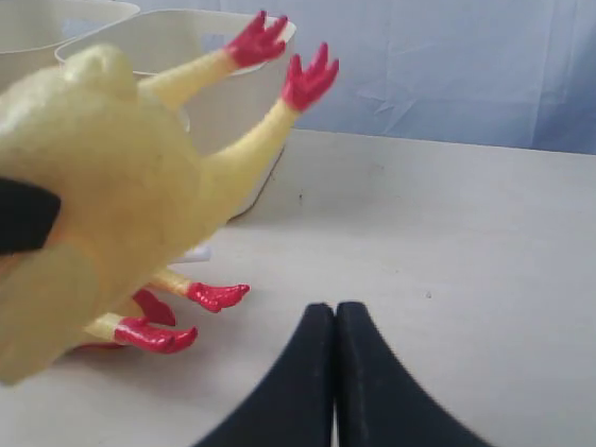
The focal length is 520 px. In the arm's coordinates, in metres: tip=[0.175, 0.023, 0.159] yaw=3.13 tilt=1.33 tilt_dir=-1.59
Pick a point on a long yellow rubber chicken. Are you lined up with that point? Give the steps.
Long yellow rubber chicken: pixel (108, 193)
Spot straight below the gripper: below the picture
Offset right in the picture ≈ -0.074 m
Offset up in the picture ≈ 0.066 m
Picture right, in the arm's axes = (cos(yaw), sin(yaw)) = (cos(3.13), sin(3.13)) = (-1.000, 0.012)
Picture up, in the arm's axes = (-sin(yaw), cos(yaw)) = (-0.012, -1.000)
Move = offset right × picture right + offset up × picture up = -0.074 × (-1.000, 0.012) + 0.066 × (-0.012, -1.000) = (0.073, -0.067) m
Target = tip + move = (0.175, 0.023) + (0.073, -0.067) = (0.248, -0.044) m
Distance to move = √(0.073² + (-0.067)²) = 0.099 m
Lined up (within 0.02 m)? 0.099 ≥ 0.02, so no
